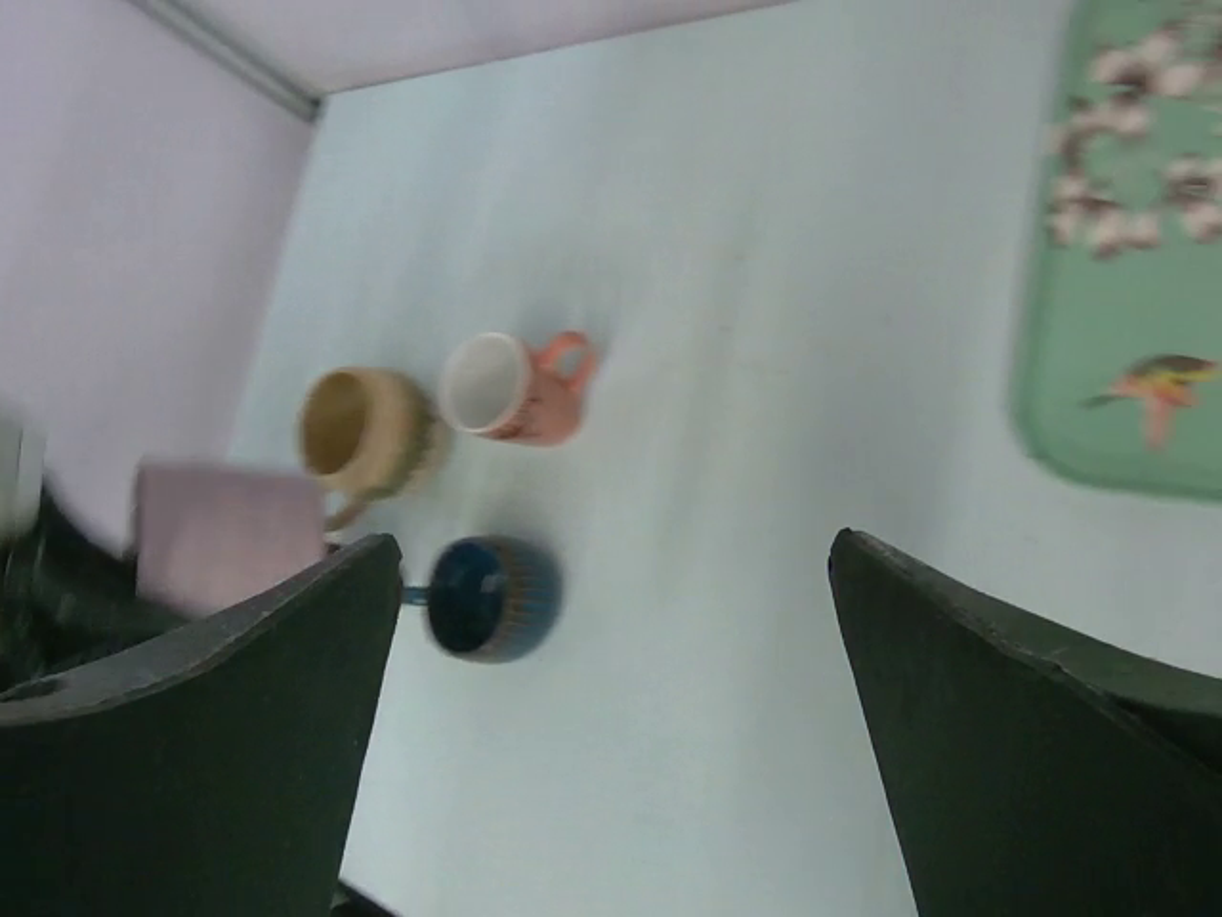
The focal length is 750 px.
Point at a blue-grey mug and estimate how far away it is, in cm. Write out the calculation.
Position in the image: (482, 616)
Endpoints: (444, 549), (536, 645)
Size in the image = √((536 - 444)² + (645 - 549)²) = 133 px
Real size ≈ 8.9 cm
Depth = focal length · real size / size in the image = 750 · 8.9 / 133 = 50.2 cm
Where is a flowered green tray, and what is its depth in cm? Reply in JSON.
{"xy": [1117, 405], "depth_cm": 37.6}
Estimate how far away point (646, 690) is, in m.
0.479
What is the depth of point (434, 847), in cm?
53.7
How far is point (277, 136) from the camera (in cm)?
82.5
